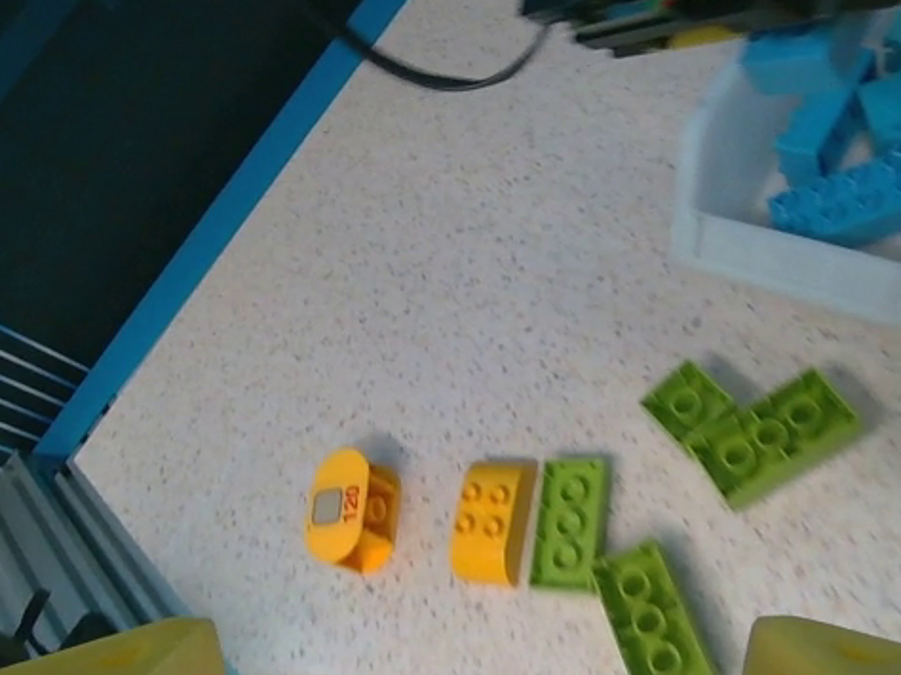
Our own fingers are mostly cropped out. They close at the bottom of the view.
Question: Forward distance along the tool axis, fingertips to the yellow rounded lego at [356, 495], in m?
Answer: It's 0.258 m.

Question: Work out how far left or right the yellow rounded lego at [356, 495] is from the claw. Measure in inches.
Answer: Approximately 2.5 in to the left.

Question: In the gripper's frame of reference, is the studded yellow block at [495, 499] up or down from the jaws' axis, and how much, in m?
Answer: Move 0.144 m down.

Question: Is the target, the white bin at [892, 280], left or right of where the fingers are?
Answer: My answer: right.

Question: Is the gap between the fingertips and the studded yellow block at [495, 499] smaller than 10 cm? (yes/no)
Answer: No.

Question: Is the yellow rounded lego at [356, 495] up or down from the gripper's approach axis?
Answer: It's down in the gripper's frame.

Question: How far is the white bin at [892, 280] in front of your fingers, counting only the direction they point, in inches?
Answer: Estimated 8.5 in.

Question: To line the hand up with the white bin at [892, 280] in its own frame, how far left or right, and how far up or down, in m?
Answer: You'd move 0.167 m to the right and 0.023 m down.

